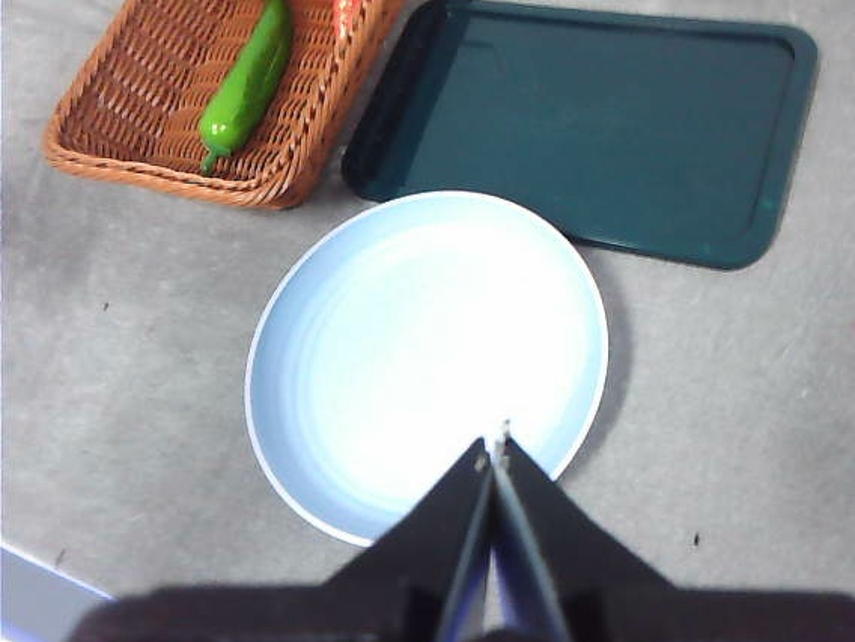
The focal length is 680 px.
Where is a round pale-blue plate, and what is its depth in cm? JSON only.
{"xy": [303, 386], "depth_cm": 39.4}
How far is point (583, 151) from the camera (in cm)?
40.7
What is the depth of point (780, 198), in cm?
36.5
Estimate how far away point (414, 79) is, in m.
0.461
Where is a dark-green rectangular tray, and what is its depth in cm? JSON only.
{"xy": [694, 116], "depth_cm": 39.9}
